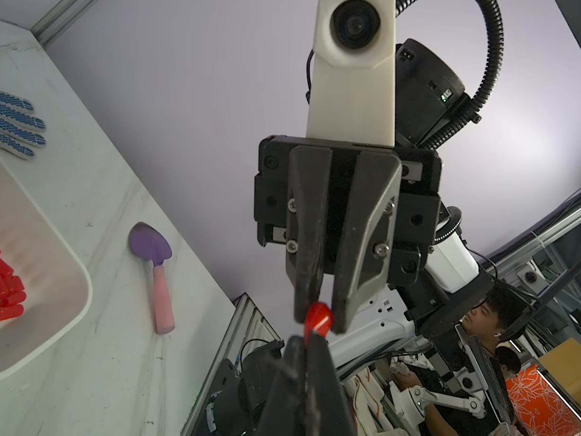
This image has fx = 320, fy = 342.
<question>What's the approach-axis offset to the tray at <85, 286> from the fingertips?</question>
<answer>around 0.209 m</answer>
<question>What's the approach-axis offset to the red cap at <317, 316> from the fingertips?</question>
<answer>around 0.008 m</answer>
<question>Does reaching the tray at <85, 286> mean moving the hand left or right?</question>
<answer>left</answer>
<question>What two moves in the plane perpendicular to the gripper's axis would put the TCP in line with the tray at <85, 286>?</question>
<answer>left by 0.257 m, then down by 0.185 m</answer>
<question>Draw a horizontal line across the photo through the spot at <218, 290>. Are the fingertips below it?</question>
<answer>yes</answer>
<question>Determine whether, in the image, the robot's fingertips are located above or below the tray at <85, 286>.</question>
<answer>below</answer>
